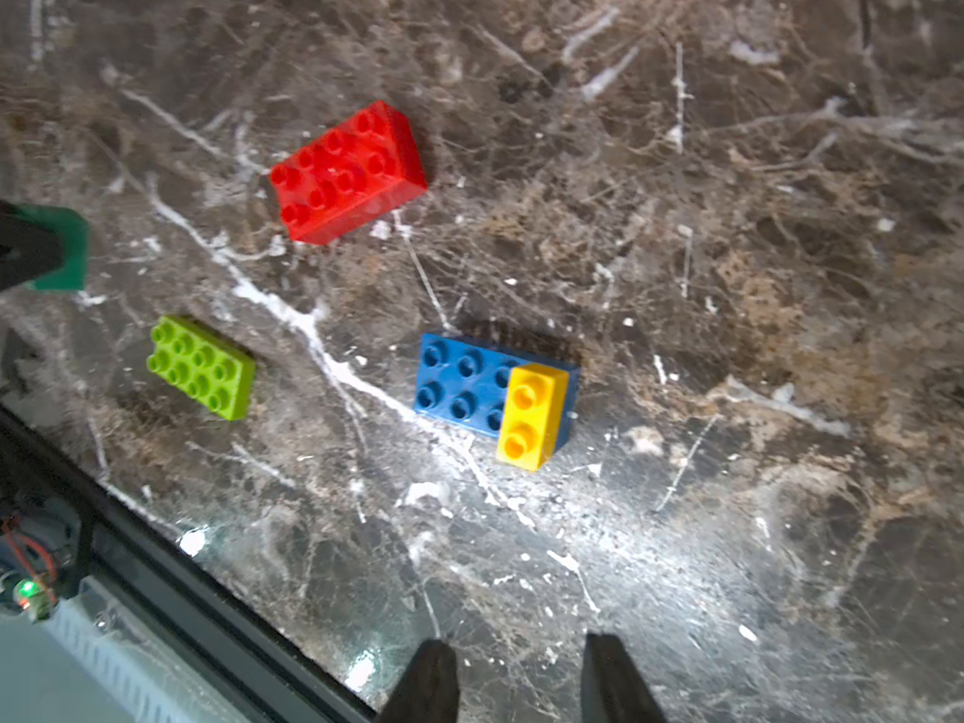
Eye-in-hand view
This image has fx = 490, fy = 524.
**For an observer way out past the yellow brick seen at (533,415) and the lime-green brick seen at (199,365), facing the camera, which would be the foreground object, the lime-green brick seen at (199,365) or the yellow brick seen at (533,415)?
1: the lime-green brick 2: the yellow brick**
1

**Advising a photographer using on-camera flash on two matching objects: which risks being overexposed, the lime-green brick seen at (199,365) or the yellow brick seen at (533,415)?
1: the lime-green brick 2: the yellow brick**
2

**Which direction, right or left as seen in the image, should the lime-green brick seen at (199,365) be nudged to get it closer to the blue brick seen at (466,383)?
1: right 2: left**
1

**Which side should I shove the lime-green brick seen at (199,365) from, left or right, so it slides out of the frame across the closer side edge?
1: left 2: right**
2

